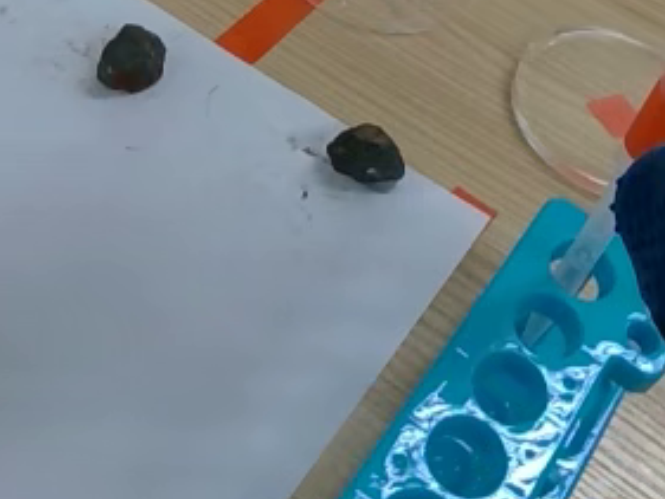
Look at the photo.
how wide the small dark brown mineral at 133,60 is (inches)?
Answer: 0.9 in
How far does the camera sit from the small dark brown mineral at 133,60 (inches)?
Answer: 13.9 in
If I drew a straight line from the small dark brown mineral at 133,60 to the white paper at 133,308, how long would it be (inches)?
Answer: 3.9 in
For this image, determine the depth of the white paper. Use inches.
Answer: 12.1 in
